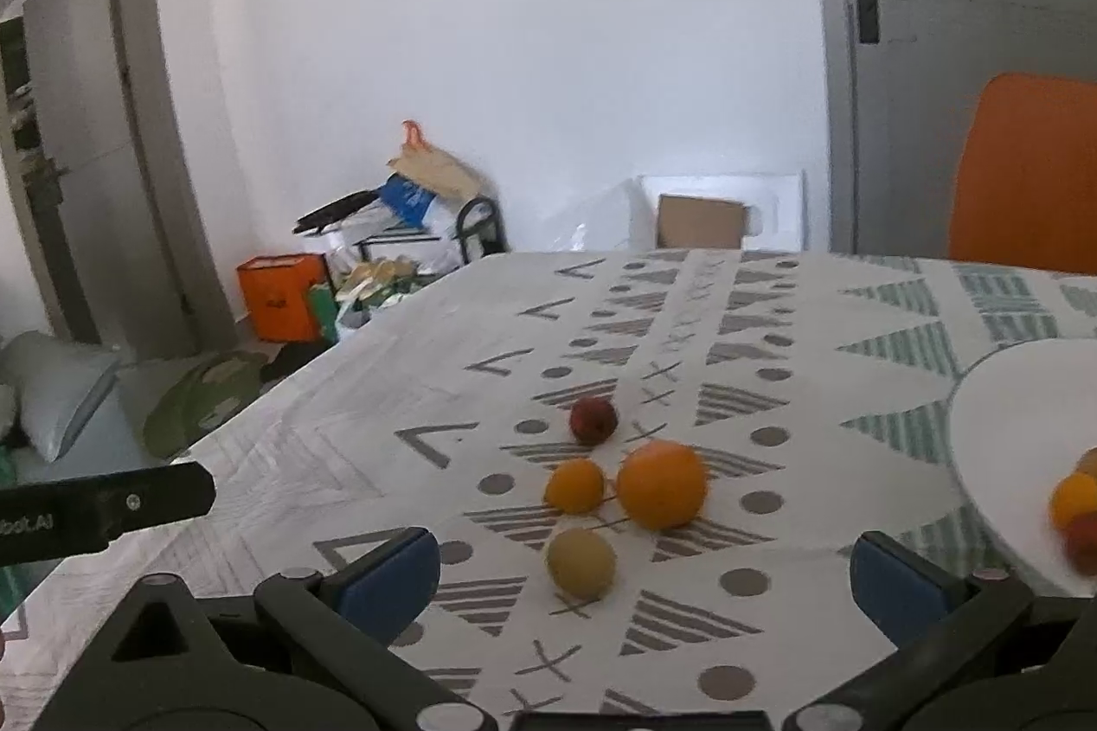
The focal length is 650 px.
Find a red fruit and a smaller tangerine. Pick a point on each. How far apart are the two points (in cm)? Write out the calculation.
Red fruit: pixel (593, 420), depth ≈ 32.1 cm
Smaller tangerine: pixel (574, 484), depth ≈ 27.9 cm
Gap across the image ≈ 2.6 cm
Depth gap = 32.1 - 27.9 = 4.2 cm
Straight-line distance = √(gap across the image² + depth gap²) = √(2.6² + 4.2²) = 4.9 cm
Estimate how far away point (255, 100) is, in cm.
203.6
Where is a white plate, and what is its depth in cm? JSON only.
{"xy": [1029, 396], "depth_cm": 27.5}
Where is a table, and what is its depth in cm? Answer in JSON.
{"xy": [346, 413], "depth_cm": 37.5}
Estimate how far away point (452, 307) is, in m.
0.516
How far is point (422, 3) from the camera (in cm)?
168.6
